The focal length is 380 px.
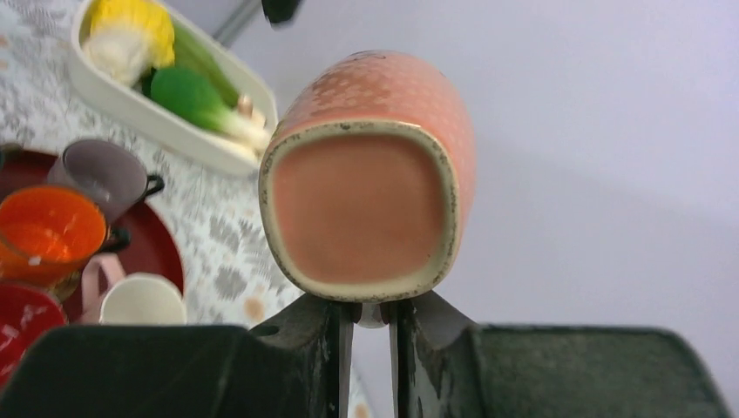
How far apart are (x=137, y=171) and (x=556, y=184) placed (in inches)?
23.11

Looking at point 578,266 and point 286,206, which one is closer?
point 286,206

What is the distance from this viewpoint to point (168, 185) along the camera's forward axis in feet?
1.993

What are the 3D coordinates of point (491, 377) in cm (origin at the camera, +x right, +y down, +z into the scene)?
(1.0, 1.4, 3.1)

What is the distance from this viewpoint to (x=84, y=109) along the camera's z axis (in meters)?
0.550

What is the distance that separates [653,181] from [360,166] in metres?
0.593

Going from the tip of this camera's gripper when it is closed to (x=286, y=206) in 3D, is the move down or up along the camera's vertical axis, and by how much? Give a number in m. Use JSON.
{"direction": "up", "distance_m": 0.020}

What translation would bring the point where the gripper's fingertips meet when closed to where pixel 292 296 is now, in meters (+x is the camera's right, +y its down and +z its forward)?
(-0.151, 0.138, 0.558)

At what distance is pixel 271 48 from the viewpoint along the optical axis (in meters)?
0.844

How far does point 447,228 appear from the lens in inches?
3.11

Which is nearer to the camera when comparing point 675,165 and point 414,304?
point 414,304

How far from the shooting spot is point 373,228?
0.264 feet

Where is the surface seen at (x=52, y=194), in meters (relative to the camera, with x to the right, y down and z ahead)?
(-0.329, -0.019, 0.383)

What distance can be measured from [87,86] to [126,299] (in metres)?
0.335

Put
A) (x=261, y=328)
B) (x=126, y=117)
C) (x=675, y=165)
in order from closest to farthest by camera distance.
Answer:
1. (x=261, y=328)
2. (x=675, y=165)
3. (x=126, y=117)

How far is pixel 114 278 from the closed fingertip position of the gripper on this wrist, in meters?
0.345

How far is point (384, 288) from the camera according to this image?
0.286ft

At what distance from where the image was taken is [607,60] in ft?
1.774

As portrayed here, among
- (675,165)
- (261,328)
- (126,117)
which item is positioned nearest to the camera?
(261,328)

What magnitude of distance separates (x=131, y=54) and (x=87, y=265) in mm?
341

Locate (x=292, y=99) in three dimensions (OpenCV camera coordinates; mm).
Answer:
(-177, -249, 825)

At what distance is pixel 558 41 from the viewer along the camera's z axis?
571 mm

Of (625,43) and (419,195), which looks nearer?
(419,195)

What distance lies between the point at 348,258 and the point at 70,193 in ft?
1.441

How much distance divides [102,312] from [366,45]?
2.047ft

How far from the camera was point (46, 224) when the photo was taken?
407mm

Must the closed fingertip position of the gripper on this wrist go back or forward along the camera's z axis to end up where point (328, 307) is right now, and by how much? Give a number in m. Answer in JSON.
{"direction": "back", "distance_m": 0.061}
